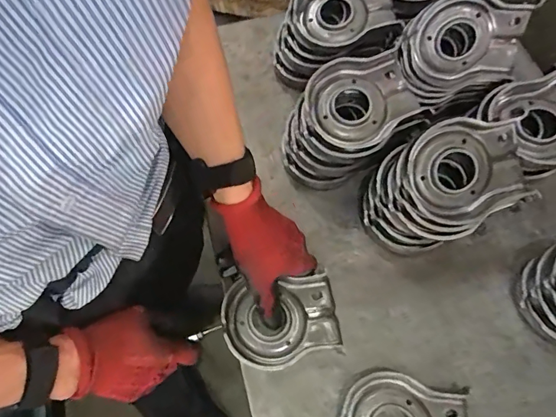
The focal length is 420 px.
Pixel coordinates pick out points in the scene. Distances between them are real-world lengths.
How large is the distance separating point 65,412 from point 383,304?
978 mm

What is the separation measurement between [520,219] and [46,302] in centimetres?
56.6

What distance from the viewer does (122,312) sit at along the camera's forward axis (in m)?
0.40

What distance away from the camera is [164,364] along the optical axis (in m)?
0.39

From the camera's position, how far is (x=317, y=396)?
1.475 ft

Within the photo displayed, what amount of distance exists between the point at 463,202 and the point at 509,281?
0.435 feet

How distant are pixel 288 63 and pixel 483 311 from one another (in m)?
0.40

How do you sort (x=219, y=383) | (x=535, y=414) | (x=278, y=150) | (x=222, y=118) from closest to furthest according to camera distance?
(x=222, y=118)
(x=535, y=414)
(x=278, y=150)
(x=219, y=383)

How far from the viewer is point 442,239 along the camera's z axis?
0.48 m

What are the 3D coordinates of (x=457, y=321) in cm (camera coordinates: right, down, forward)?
(20.4, 13.1, 51.8)

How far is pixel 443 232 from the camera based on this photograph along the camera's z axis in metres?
0.47

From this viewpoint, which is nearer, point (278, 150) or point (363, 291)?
point (363, 291)

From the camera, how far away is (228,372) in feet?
3.91

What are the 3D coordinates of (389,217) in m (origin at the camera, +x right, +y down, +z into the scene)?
(0.121, 0.011, 0.490)

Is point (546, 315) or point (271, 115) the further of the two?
point (271, 115)

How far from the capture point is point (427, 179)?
18.14 inches

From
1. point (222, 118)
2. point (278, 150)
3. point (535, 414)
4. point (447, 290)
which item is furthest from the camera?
point (278, 150)

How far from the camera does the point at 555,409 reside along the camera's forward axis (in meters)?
0.48

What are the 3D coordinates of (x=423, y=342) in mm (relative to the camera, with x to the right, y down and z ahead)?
(162, 152, 504)

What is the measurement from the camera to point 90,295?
13.27 inches

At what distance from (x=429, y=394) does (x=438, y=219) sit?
17.5 cm

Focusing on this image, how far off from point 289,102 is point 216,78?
0.880 feet

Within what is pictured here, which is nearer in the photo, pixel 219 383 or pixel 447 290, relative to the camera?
pixel 447 290
